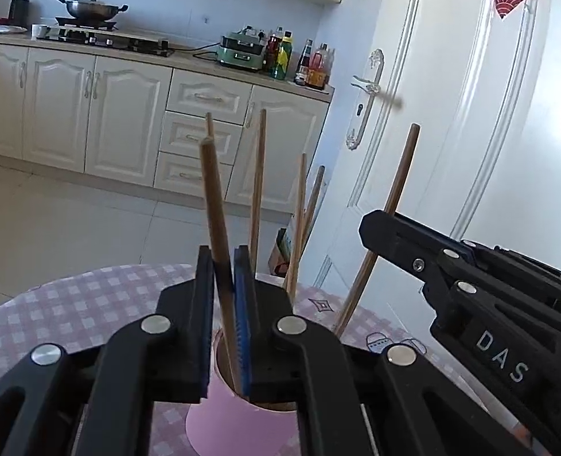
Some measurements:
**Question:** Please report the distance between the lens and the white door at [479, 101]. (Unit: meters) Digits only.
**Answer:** 0.496

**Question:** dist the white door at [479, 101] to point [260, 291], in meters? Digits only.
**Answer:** 0.564

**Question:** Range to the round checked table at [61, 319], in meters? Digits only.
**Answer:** 0.285

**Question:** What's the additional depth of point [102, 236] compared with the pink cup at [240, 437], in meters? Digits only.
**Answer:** 1.254

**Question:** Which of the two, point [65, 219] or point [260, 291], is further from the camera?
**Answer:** point [65, 219]

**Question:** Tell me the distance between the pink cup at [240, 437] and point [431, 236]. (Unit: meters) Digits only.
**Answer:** 0.164

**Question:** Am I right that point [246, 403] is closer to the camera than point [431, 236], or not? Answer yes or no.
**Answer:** no

